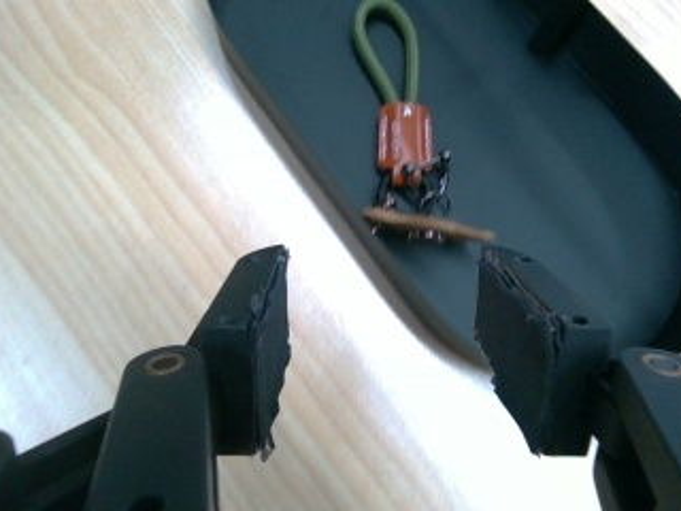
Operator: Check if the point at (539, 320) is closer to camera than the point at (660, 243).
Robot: yes
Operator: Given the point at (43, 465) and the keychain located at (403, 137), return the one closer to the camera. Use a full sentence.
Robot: The nearer to the camera, of the point at (43, 465) and the keychain located at (403, 137), is the point at (43, 465).
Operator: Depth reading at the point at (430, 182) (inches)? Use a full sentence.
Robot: The distance from the camera to the point at (430, 182) comes out to 8.6 inches.
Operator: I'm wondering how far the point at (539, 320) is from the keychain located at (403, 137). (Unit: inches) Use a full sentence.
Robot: The point at (539, 320) lies at a distance from the keychain located at (403, 137) of about 6.3 inches.
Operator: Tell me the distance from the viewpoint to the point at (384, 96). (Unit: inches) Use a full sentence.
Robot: Measured from the camera, the point at (384, 96) is 9.1 inches away.
